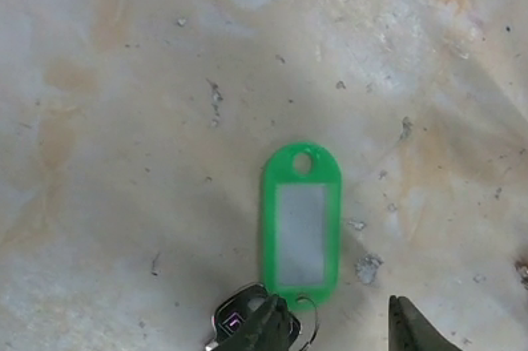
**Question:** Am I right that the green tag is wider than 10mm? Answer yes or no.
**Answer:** Yes

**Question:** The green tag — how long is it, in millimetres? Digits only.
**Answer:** 49

